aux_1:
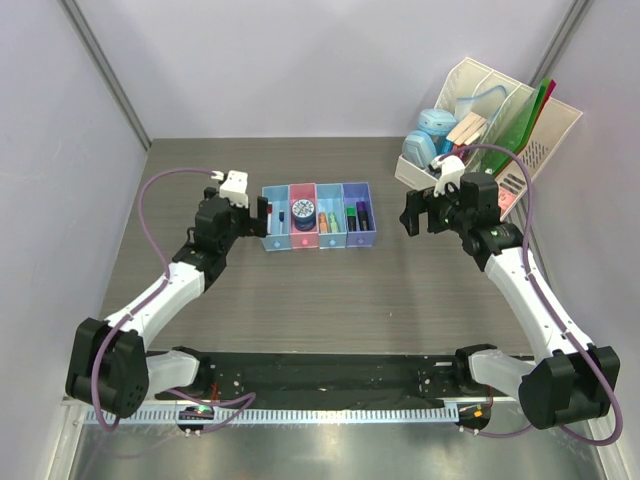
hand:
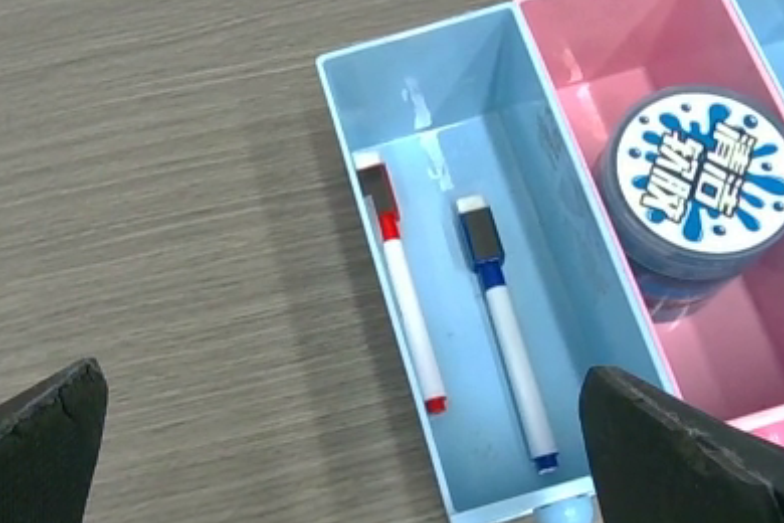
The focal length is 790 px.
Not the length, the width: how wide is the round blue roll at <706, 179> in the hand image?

0.065 m

